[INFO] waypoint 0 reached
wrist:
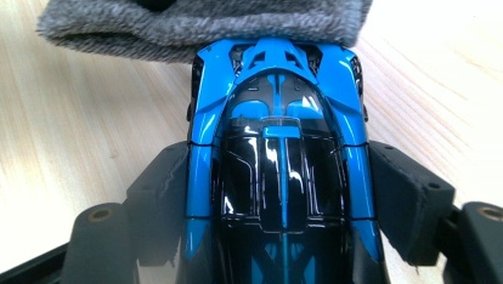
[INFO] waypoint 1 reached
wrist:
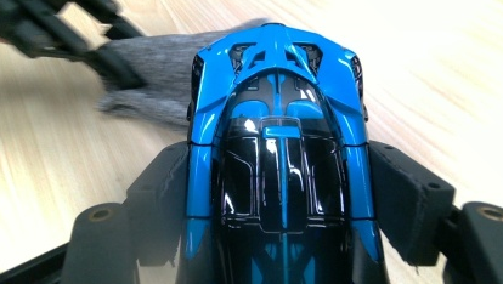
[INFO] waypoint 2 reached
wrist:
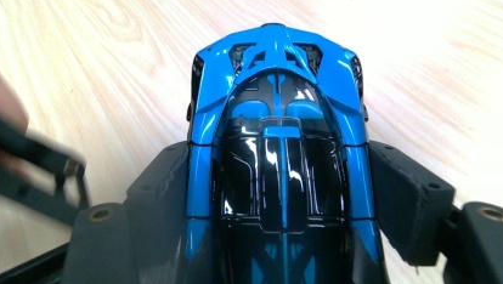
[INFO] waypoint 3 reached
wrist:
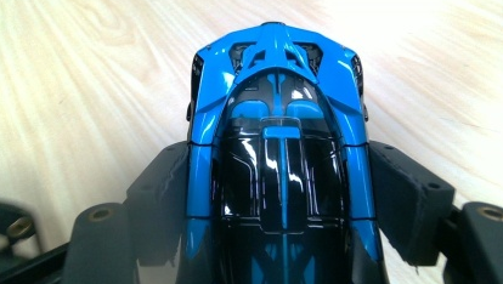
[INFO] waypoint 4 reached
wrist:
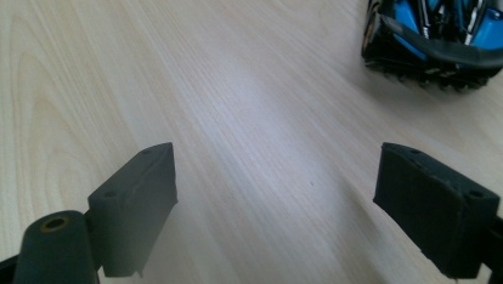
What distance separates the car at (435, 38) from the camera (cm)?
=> 12.4
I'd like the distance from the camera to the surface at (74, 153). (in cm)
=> 13.2
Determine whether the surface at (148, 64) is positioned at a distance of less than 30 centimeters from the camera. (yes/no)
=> Yes
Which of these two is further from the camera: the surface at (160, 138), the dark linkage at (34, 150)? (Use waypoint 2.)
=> surface at (160, 138)
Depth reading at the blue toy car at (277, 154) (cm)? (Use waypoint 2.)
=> 7.8
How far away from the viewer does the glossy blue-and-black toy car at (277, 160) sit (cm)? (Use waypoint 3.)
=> 7.9
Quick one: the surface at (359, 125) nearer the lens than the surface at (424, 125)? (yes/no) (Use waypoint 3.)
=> Yes
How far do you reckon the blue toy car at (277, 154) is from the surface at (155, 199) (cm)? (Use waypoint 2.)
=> 3.5
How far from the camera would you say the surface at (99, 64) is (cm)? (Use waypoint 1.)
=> 17.8
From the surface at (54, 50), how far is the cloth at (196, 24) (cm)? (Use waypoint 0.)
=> 17.3
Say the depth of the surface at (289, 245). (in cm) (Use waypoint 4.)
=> 10.9
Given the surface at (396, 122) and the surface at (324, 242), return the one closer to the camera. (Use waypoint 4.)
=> surface at (324, 242)
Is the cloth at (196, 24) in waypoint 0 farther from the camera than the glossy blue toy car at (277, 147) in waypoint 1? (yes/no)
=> Yes
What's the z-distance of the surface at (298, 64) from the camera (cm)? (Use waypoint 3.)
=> 9.0
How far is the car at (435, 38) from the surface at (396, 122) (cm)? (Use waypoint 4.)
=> 4.3
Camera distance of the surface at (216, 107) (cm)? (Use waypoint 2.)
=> 8.4
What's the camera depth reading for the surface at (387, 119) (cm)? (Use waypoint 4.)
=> 13.4
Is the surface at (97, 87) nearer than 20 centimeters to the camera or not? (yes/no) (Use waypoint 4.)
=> Yes
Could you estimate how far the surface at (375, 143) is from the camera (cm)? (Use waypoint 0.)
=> 8.4
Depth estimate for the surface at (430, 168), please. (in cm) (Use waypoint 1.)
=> 18.8
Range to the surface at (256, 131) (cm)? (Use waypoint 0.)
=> 8.0
